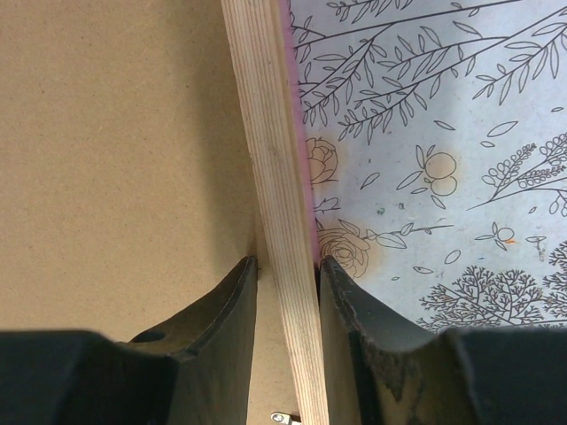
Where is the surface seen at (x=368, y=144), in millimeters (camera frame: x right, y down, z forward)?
(29, -23, 133)

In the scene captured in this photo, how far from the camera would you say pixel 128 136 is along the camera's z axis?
142 mm

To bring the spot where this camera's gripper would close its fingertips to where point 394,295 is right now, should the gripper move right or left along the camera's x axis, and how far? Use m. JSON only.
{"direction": "right", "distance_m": 0.045}

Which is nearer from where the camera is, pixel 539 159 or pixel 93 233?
pixel 539 159

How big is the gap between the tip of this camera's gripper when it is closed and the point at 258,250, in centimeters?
1.3

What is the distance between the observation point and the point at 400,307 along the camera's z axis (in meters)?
0.160

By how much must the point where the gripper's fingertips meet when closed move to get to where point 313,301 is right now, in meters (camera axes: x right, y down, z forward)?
(0.011, 0.016, 0.005)

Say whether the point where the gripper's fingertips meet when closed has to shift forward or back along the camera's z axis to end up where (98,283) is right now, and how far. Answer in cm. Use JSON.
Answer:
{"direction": "forward", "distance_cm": 2.4}

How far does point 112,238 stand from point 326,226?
0.090 meters

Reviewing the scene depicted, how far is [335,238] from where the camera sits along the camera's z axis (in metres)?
0.150

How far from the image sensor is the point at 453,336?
0.110ft

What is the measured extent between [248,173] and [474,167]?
0.079 m

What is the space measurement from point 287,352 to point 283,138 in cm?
10.0

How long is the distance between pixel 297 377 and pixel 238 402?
0.277 feet

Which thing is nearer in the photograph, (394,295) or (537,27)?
(537,27)

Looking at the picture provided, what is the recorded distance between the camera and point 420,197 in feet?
0.452

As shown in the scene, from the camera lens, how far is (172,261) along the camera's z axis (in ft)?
0.531

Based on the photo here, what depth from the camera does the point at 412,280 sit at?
0.153 m

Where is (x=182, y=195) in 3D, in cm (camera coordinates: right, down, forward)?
(-3.9, -0.7, 14.9)

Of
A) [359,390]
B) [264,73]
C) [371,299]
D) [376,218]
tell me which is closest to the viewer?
[359,390]

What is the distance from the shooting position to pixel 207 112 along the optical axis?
134mm

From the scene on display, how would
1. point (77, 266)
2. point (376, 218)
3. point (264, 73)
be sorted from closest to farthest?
point (264, 73)
point (376, 218)
point (77, 266)

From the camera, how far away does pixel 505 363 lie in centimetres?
3.1

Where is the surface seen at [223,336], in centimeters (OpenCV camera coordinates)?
(-1.2, 2.5, 7.7)

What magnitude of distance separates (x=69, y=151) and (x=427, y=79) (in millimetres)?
133

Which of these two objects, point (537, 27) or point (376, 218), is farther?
point (376, 218)
